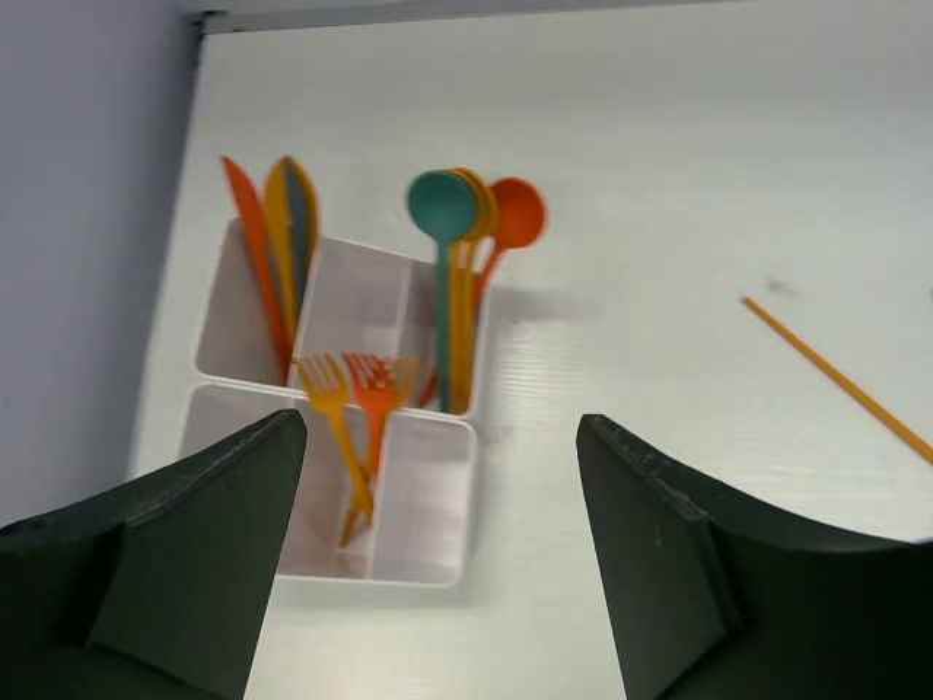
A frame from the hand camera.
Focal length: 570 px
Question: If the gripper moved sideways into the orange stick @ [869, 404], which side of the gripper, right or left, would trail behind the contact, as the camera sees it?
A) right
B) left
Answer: B)

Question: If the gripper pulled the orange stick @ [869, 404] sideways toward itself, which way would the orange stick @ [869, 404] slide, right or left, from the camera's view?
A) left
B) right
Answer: A)

